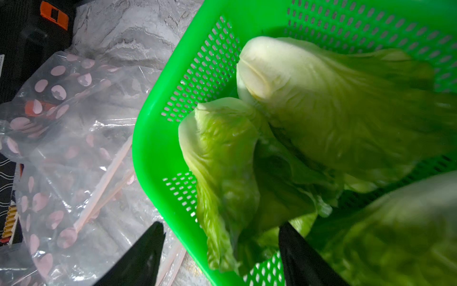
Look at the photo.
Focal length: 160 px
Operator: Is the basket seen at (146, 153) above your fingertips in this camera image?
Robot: yes
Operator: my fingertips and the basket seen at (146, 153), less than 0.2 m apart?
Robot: yes
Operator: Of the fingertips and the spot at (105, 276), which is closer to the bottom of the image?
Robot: the spot at (105, 276)
